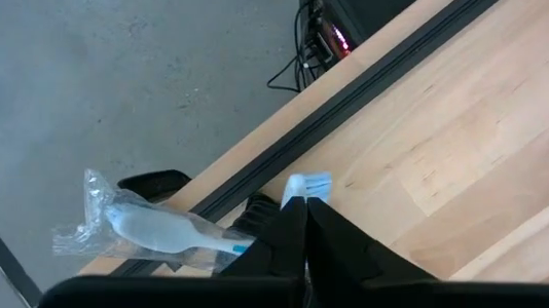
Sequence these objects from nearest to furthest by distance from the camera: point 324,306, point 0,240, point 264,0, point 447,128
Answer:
point 324,306 < point 447,128 < point 264,0 < point 0,240

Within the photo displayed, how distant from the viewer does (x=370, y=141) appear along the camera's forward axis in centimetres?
25.9

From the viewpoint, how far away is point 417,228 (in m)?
0.258

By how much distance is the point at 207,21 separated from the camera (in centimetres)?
112.1

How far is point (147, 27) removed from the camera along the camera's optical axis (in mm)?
1140

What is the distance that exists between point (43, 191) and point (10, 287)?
1.265ft

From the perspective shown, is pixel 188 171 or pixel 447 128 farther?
pixel 188 171

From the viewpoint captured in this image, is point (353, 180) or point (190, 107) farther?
point (190, 107)

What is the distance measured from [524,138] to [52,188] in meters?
1.365

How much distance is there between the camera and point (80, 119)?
3.829 ft

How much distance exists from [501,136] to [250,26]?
0.985 meters

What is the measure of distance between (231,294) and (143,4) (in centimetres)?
130.6

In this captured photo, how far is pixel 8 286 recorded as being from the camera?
3.969 feet

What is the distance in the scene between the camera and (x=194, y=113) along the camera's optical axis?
1130 mm

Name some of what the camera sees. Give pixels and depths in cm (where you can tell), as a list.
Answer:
- plastic-wrapped brush [146,234]
- dark frame rail [353,109]: 24.8 cm

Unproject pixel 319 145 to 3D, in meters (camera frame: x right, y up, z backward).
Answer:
(0.035, 0.007, -0.263)

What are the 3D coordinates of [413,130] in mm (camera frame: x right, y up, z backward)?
(107, 18, -256)

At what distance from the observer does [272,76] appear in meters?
1.104
